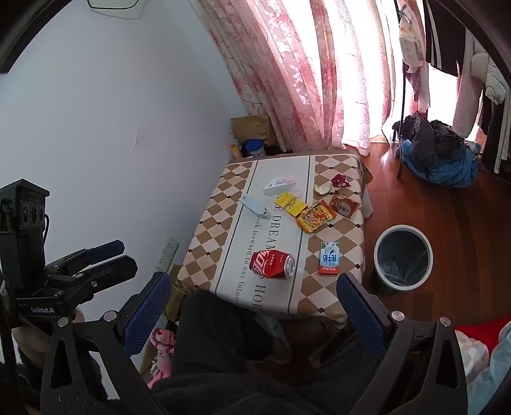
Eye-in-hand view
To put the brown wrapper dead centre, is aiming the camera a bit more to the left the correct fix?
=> No.
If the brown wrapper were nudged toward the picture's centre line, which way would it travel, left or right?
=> Left.
